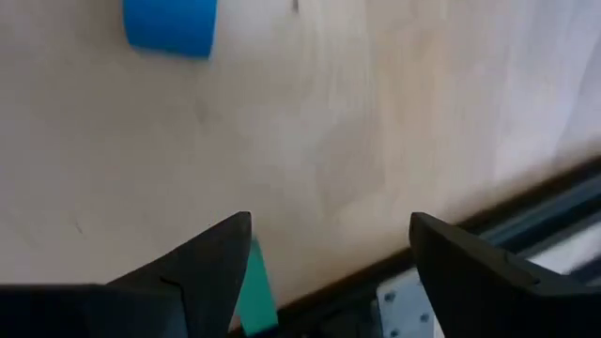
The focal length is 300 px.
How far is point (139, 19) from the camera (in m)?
0.10
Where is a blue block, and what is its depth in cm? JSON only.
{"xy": [170, 24], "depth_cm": 10.4}
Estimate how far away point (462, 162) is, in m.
0.22
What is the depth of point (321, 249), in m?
0.21
